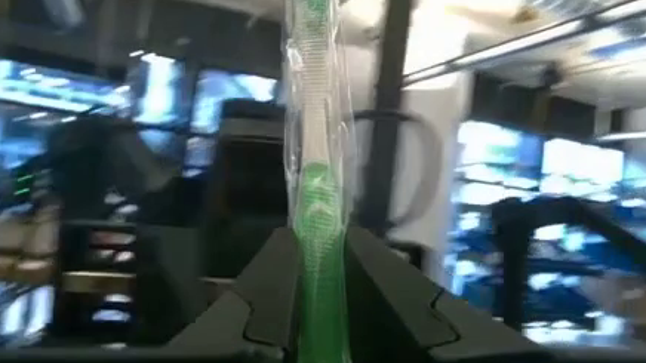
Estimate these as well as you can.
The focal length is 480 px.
[INFO] the spot at pixel [122, 17] depth from viewpoint (cm): 402
[INFO] farther object (the spot at pixel [357, 233] | the spot at pixel [606, 166]): spot at pixel [606, 166]
[INFO] camera range to the spot at pixel [615, 302] (cm): 529
